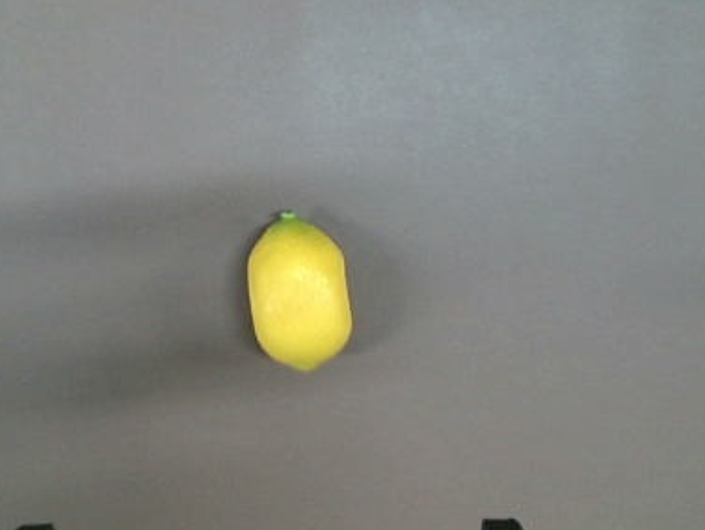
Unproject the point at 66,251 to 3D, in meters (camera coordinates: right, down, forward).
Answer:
(-0.180, -0.008, 0.444)

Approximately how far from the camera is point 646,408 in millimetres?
479

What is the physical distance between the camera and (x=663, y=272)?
0.46 m

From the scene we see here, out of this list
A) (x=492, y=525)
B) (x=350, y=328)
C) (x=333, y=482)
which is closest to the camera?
(x=492, y=525)

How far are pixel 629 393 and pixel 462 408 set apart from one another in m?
0.11

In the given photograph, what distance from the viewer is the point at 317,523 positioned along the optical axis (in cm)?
48.5

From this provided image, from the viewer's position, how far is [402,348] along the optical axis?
46.5cm

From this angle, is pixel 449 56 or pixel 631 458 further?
pixel 631 458

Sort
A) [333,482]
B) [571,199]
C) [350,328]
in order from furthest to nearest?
[333,482] > [571,199] > [350,328]

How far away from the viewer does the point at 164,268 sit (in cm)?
44.9

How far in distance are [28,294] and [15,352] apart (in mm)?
40

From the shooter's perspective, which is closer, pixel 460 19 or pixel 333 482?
pixel 460 19

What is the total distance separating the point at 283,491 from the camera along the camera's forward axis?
480 mm

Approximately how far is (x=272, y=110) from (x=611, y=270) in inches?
9.19

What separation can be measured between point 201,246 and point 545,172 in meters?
0.22

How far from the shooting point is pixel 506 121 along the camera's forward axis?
1.445 feet

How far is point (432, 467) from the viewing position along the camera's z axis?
0.48m

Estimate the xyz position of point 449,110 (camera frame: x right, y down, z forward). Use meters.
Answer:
(0.058, -0.093, 0.438)

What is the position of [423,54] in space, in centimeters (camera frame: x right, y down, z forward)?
(4.2, -12.5, 43.1)

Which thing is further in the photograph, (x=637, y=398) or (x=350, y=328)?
(x=637, y=398)

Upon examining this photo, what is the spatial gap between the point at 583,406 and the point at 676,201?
14.3cm

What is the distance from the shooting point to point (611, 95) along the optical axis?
0.44 m

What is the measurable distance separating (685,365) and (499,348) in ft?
0.40
